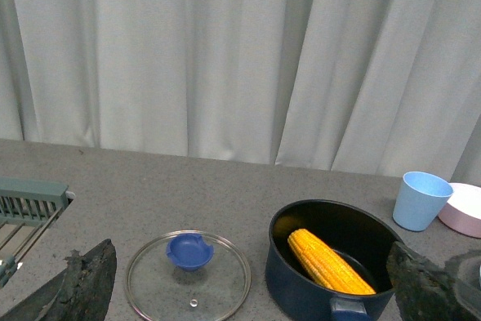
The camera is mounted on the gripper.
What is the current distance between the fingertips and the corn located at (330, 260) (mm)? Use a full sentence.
Distance from the claw tips to the corn located at (330, 260) is estimated at 332 mm.
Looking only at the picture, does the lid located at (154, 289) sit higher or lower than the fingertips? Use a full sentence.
The lid located at (154, 289) is lower in the picture.
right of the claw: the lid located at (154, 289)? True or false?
false
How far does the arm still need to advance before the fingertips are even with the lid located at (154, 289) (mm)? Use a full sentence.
Looking down the gripper's axis, the fingertips are behind the lid located at (154, 289) by 225 mm.
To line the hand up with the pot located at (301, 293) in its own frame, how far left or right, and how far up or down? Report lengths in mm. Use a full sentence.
The gripper should go 83 mm to the right and 213 mm down.
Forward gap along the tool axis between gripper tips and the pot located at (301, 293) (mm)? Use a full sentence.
In the gripper's forward direction, the gap from the tips to the pot located at (301, 293) measures 180 mm.
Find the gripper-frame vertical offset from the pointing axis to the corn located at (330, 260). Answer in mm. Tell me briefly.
It's 207 mm down.
